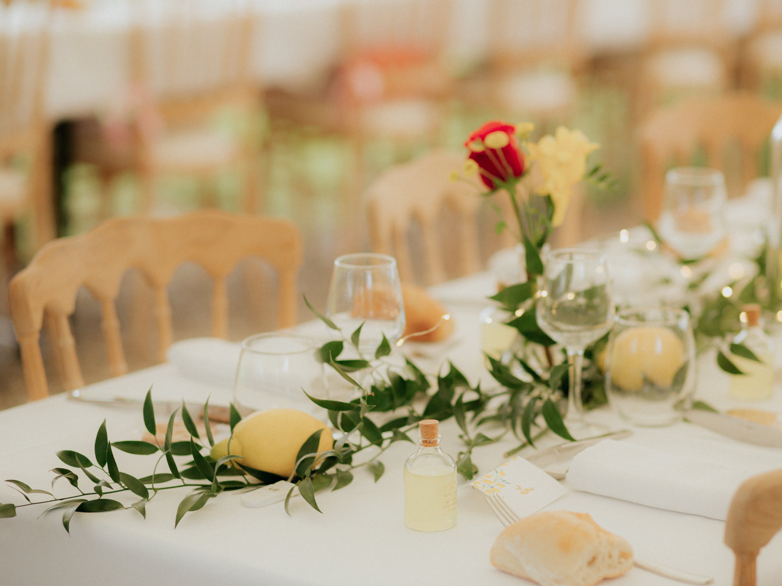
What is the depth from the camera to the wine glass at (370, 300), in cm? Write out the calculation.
Edge pixels: (367, 252), (367, 359)
Actual size across the view ≈ 10.4 cm
Apparent size = 359 - 252 = 107 px
Focal length ≈ 2150 px
Depth = focal length × actual size / apparent size = 2150 × 10.4 / 107 = 209.0 cm
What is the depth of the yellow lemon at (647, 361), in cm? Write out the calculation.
Edge pixels: (611, 359), (684, 359)
Actual size across the view ≈ 7.1 cm
Apparent size = 684 - 611 = 73 px
Depth = focal length × actual size / apparent size = 2150 × 7.1 / 73 = 209.1 cm
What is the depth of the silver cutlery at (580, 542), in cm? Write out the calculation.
Edge pixels: (498, 536), (711, 582)
Actual size across the view ≈ 18.6 cm
Apparent size = √((711 - 498)² + (582 - 536)²) = 218 px
Depth = focal length × actual size / apparent size = 2150 × 18.6 / 218 = 183.4 cm
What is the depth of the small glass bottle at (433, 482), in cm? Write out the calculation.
Edge pixels: (429, 419), (431, 531)
Actual size across the view ≈ 9.9 cm
Apparent size = √((431 - 429)² + (531 - 419)²) = 112 px
Depth = focal length × actual size / apparent size = 2150 × 9.9 / 112 = 190.0 cm
